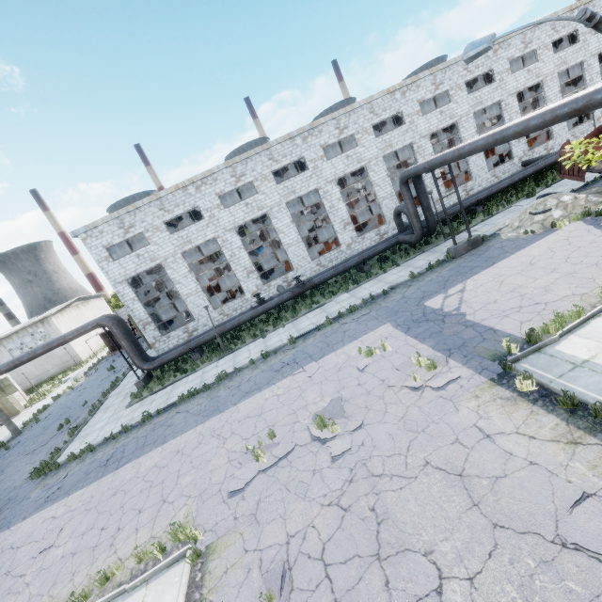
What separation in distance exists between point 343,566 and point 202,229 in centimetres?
2203

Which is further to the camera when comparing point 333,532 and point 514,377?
point 514,377

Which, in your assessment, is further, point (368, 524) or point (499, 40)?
point (499, 40)

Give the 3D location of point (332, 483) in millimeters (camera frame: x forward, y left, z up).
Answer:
(7039, -737, -4256)

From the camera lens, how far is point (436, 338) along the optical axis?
34.4ft

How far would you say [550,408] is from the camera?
6344 mm

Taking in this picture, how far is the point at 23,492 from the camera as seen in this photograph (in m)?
13.8

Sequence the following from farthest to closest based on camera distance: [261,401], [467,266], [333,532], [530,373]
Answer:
1. [467,266]
2. [261,401]
3. [530,373]
4. [333,532]

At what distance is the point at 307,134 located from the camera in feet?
76.5

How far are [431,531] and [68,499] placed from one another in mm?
13271

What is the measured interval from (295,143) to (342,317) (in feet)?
50.1

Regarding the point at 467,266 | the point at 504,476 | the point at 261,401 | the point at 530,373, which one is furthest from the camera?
the point at 467,266

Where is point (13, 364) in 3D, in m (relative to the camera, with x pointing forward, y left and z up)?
(18.16, 17.33, -3.83)

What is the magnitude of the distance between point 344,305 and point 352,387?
26.1 feet

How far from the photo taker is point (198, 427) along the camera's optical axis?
12.1 m

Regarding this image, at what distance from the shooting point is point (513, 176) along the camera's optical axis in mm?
23812

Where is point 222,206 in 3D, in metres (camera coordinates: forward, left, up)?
(23.03, 6.01, 7.23)

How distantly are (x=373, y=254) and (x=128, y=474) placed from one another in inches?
724

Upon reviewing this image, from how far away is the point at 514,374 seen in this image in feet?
24.8

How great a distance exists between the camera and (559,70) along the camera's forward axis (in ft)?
87.2

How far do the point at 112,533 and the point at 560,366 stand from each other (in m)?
12.9

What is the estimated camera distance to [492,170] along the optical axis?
88.8 ft

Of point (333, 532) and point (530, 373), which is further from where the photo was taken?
point (530, 373)
